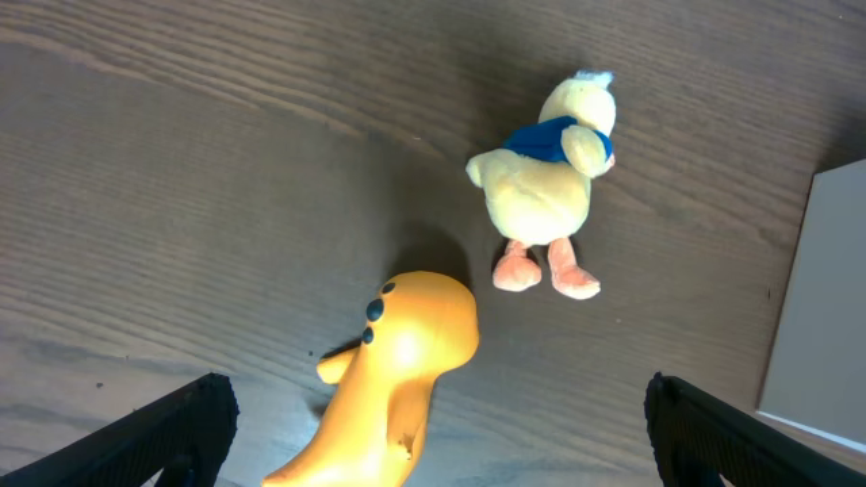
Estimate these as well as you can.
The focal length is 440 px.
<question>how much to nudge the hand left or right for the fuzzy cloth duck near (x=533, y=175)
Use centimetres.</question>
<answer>right 6 cm</answer>
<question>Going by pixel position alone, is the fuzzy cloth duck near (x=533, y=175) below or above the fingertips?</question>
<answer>above</answer>
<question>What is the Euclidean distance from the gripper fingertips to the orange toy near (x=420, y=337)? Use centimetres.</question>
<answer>15 cm</answer>
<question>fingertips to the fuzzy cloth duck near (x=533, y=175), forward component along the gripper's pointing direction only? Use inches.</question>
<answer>7 in</answer>
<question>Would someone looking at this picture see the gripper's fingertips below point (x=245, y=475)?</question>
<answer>no</answer>
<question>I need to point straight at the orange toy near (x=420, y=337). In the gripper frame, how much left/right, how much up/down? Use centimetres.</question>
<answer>left 1 cm, down 8 cm</answer>
